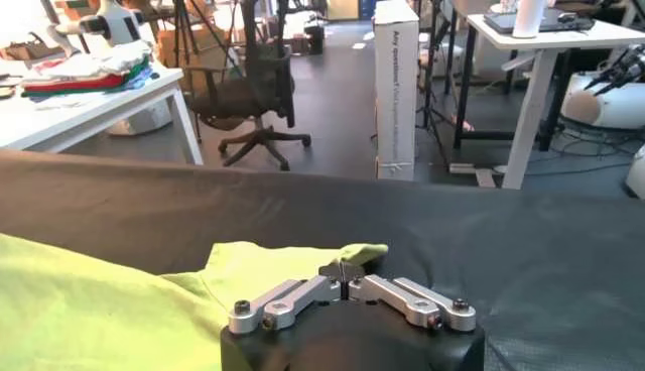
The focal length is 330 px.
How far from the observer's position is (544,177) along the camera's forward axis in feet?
5.597

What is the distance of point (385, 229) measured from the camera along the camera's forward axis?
33.3 centimetres

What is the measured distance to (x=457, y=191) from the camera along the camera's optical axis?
37.4 centimetres

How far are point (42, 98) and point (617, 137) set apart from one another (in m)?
2.742

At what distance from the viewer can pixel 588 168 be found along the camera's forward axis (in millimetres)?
1738

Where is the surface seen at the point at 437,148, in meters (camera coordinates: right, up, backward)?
(0.686, 0.256, -2.004)

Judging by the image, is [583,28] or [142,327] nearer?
[142,327]

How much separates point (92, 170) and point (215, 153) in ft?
6.037

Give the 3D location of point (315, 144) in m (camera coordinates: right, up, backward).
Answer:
(-0.059, 0.324, -2.324)

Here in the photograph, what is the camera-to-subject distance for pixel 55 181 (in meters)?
0.477

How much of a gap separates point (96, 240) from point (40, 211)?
0.422ft

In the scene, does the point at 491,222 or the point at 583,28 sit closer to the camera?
the point at 491,222

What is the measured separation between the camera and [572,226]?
0.312 m

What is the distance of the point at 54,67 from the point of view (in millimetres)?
903

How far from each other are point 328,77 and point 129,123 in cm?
204.3

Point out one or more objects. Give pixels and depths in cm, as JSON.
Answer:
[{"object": "shirt", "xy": [92, 303], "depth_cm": 27.4}]

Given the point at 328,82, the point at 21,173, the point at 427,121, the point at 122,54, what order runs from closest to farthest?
the point at 21,173 → the point at 122,54 → the point at 427,121 → the point at 328,82

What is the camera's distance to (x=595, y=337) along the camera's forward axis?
0.736 feet
